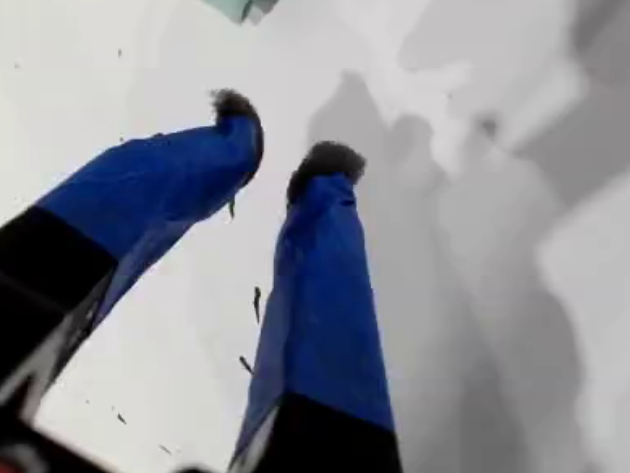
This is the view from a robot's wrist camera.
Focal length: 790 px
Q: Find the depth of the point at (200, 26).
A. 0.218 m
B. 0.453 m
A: A
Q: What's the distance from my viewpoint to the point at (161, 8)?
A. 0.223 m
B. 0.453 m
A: A
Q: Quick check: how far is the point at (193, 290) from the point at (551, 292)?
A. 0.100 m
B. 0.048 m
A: A
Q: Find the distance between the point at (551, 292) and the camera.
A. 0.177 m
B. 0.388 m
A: A
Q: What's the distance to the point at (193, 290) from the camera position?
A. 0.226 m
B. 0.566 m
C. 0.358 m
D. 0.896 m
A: A
